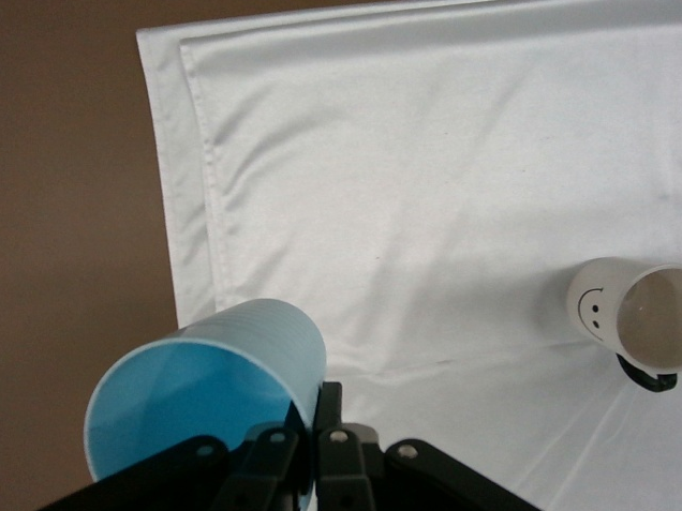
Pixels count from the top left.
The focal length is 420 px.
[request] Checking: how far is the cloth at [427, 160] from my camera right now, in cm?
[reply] 41.6 centimeters
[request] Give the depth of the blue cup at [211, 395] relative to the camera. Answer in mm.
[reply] 203 millimeters
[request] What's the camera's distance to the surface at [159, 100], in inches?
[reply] 16.3 inches
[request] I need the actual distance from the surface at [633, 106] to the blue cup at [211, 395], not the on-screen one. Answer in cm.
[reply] 46.0 centimeters
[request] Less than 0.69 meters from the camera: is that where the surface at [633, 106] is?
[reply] yes
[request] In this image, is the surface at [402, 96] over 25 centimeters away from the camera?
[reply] yes
